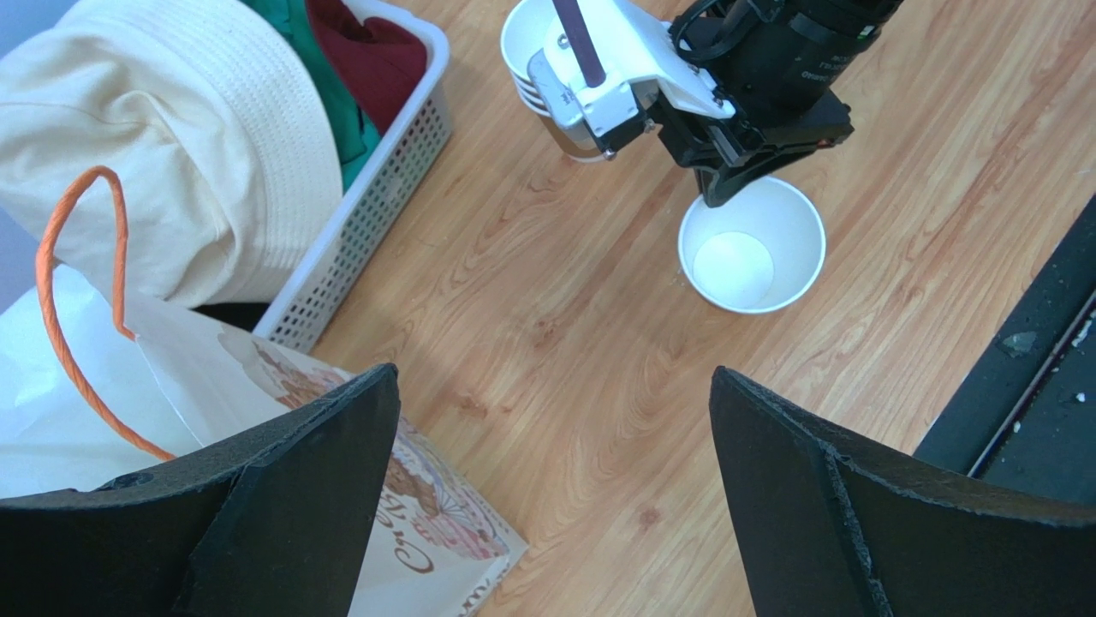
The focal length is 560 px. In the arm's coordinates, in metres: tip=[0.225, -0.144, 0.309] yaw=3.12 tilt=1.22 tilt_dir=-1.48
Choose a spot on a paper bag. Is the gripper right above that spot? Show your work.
Paper bag: at (218, 386)
Where the gripper would land: (663, 462)
Error right in the image ≈ -0.184 m
Error up in the image ≈ 0.019 m
Image right, in the arm's axes = (cos(yaw), sin(yaw)) = (cos(3.12), sin(3.12)) = (-1.000, 0.022)
Image up, in the arm's axes = (-sin(yaw), cos(yaw)) = (-0.022, -1.000)
Move = error right × image right + error up × image up = -0.184 × (-1.000, 0.022) + 0.019 × (-0.022, -1.000) = (0.184, -0.023) m
Target = tip + move = (0.225, -0.144) + (0.184, -0.023) = (0.409, -0.167) m
Length of the move = √(0.184² + (-0.023)²) = 0.185 m
Lined up (within 0.02 m)? 0.185 ≥ 0.02, so no
